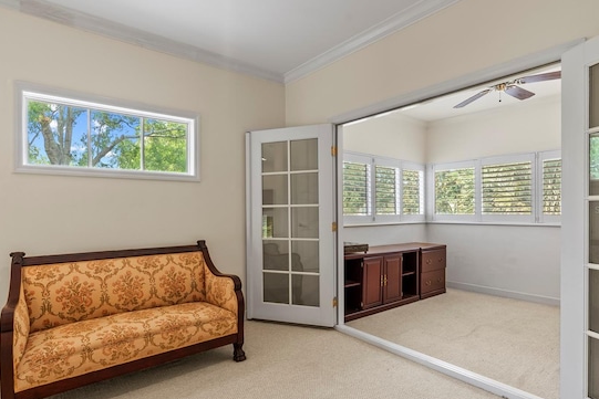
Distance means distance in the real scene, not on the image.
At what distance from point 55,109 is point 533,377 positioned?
4.20 metres

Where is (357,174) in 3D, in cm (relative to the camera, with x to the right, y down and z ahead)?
(83, -37, 499)

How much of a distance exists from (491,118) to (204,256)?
4673 mm

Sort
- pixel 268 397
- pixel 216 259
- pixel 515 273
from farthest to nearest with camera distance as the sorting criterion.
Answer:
pixel 515 273, pixel 216 259, pixel 268 397

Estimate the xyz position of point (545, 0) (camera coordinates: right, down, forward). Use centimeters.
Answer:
(142, -115, 208)

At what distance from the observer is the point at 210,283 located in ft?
9.71

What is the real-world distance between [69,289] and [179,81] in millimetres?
2109

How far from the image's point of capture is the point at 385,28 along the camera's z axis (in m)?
2.96

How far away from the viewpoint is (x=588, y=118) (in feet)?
6.08

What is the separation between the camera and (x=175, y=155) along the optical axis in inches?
131

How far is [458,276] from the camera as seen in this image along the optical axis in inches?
213

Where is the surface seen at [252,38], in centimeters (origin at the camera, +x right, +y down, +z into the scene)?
(-44, -150, 316)

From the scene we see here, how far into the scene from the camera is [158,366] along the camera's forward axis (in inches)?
102

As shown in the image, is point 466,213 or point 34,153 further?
point 466,213

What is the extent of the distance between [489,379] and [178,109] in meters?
3.41

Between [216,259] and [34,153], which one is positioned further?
[216,259]

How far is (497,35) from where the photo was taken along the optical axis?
2287mm

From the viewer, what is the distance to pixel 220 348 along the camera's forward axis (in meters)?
2.91

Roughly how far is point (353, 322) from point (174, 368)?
6.57 feet

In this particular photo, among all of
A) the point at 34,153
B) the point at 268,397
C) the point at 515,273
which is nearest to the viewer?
the point at 268,397

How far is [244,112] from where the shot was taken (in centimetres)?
376

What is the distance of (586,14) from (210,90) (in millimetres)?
2923

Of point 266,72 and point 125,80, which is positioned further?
point 266,72
